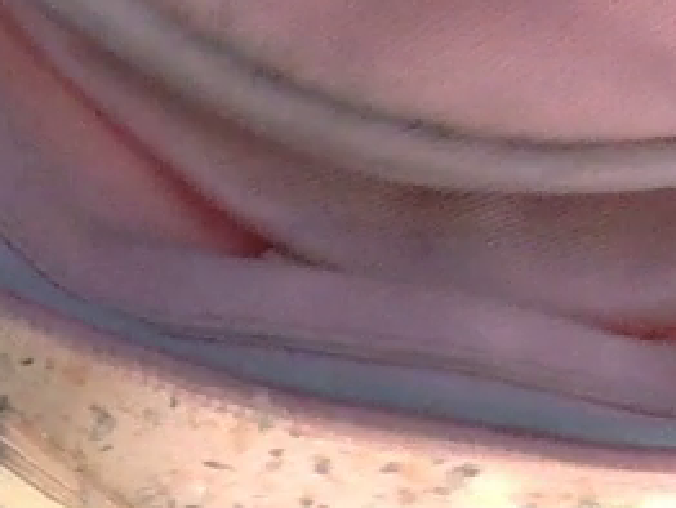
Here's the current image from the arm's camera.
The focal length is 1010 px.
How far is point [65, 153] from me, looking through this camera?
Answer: 9.9cm.
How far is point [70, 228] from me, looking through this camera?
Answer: 9.6cm.
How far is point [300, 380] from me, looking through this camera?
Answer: 9.3cm.
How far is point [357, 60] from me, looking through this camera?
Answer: 9.9cm.
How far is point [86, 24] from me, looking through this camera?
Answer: 9.5cm.
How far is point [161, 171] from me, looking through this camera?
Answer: 10.3cm.
